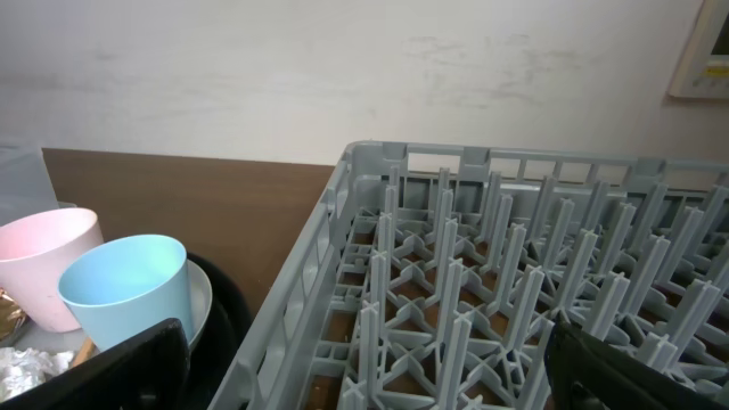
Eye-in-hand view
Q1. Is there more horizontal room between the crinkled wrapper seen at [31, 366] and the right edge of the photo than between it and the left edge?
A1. Yes.

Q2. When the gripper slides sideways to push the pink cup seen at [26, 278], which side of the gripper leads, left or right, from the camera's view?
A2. Left.

